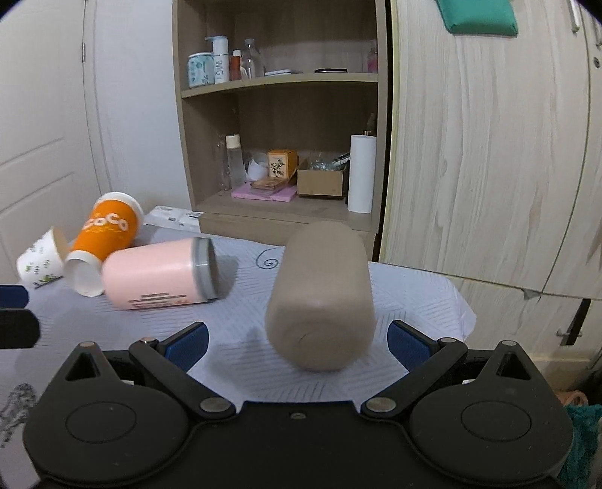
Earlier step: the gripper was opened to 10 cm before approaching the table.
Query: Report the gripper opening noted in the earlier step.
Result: 10 cm
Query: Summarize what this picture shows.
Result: A black gripper with blue pads faces a table holding a beige rounded object, a pink cylindrical container and paper cups, with shelves and pale cabinets behind.
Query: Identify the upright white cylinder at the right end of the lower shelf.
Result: It looks like a roll of white paper or a similar white cylinder.
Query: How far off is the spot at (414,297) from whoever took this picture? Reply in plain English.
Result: The camera is 25.7 cm from the spot at (414,297).
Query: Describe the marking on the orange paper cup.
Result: White lettering
